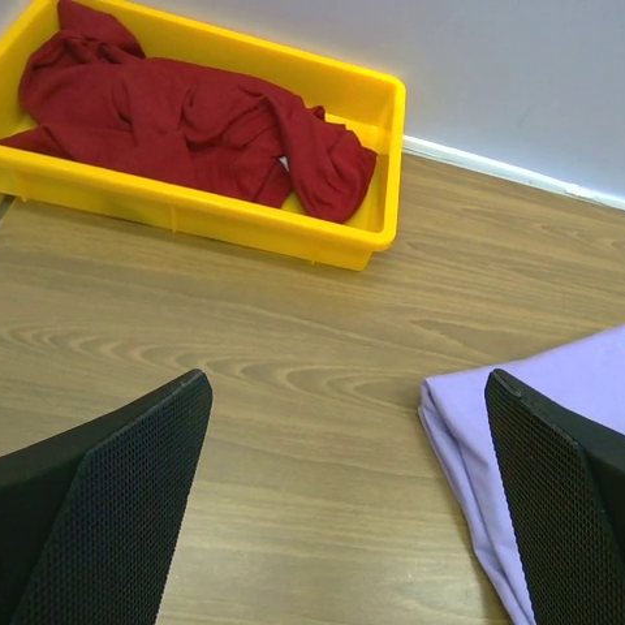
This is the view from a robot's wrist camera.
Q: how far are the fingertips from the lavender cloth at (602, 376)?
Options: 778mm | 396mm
396mm
